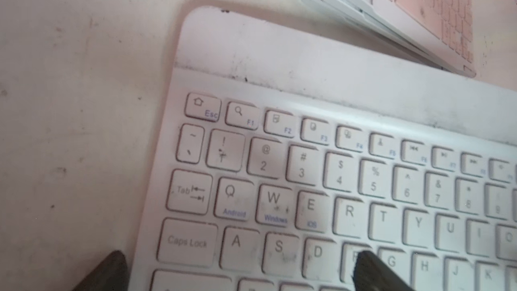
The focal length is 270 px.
Q: teleop check: sideways distance from claw to the white keypad at (395, 204), in inches? Return JSON. Positive means right.
A: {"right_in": 2.9}
Q: Would a 2 in advance of the TCP along its approach vector fall short of the white keypad at (395, 204)? Return JSON.
A: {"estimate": false}
